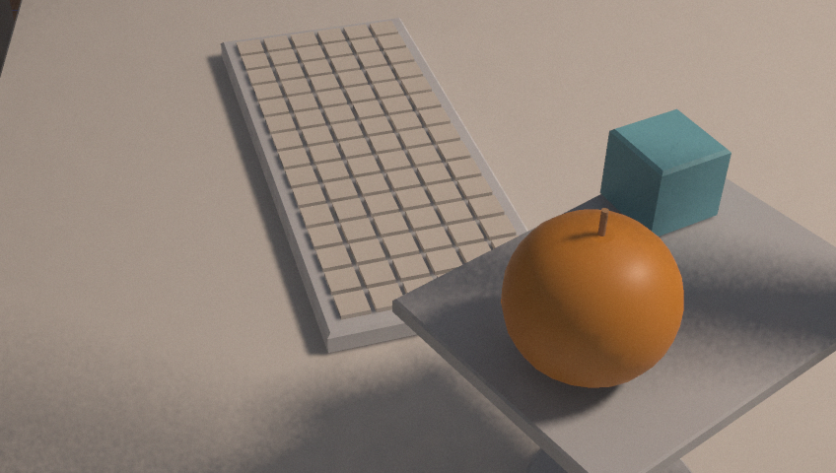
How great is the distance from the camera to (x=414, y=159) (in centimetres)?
71.3

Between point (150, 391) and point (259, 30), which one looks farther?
point (259, 30)

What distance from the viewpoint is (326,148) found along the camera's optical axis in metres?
0.72

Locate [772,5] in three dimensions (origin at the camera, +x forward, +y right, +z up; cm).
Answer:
(90.3, 27.0, 17.6)

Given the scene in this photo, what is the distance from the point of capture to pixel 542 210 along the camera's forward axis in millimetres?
705

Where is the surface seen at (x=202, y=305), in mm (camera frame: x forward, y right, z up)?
(636, -115, -37)

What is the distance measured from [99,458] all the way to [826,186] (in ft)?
1.50

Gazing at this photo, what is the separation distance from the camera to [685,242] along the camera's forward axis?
483 mm

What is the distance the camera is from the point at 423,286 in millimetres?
459

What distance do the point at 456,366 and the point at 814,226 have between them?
0.35 meters

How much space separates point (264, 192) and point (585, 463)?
0.37m

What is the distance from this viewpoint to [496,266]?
0.47m

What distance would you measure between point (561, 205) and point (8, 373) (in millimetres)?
324

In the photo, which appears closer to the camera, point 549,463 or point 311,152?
point 549,463

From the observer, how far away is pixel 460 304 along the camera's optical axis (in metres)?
0.45

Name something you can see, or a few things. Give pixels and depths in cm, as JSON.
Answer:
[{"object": "block", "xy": [664, 171], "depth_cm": 46.2}]

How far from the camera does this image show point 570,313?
1.262 feet

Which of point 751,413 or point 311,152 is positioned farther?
point 311,152
